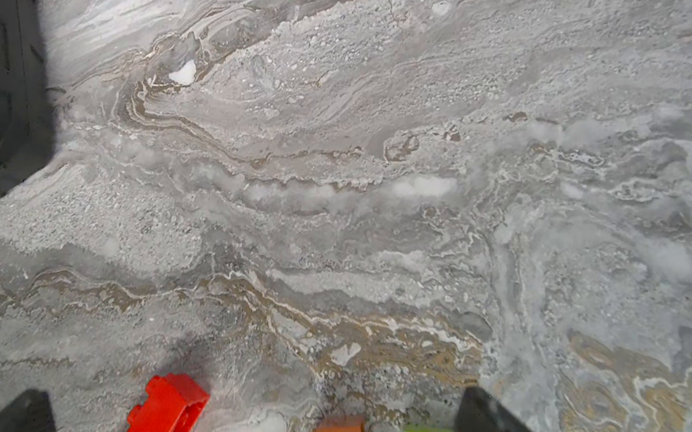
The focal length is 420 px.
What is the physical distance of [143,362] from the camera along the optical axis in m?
0.235

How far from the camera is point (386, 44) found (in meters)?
0.277

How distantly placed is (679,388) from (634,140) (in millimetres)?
110

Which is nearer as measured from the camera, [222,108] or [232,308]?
[232,308]

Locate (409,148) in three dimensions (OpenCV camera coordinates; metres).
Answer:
(0.034, -0.039, 0.258)

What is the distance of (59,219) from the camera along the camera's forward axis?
0.858ft

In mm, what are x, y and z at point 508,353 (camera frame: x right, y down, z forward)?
(74, 60, 229)

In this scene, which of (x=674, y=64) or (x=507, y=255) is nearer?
(x=507, y=255)

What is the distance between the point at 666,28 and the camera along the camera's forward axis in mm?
266

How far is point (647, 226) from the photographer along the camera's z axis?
0.240 meters

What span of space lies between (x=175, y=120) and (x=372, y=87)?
13.7 cm

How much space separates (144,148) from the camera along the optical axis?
0.271m

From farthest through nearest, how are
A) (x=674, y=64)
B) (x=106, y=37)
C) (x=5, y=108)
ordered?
(x=106, y=37) > (x=674, y=64) > (x=5, y=108)

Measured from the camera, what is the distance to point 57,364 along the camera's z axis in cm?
23.7

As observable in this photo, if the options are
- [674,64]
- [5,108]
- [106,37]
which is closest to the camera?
[5,108]

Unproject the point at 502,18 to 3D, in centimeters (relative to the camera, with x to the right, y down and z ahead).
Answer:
(9.3, -11.6, 27.5)

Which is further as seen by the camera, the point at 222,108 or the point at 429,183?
the point at 222,108

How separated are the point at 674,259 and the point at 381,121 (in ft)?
0.495

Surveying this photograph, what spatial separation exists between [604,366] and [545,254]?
5.1cm

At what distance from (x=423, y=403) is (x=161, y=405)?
0.129 metres

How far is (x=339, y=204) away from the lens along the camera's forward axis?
25.2 centimetres

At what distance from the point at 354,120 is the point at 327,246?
0.077m

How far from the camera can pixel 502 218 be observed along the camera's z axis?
245mm
